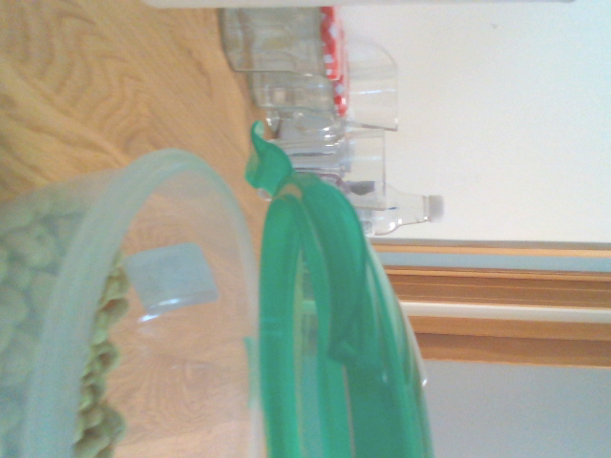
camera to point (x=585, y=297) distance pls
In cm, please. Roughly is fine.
161
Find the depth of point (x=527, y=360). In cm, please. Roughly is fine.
173
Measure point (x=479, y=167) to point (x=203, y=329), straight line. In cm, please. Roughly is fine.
67
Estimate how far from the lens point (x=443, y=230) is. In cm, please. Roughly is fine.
112
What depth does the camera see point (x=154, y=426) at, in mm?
369
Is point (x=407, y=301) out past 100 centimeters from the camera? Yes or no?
yes
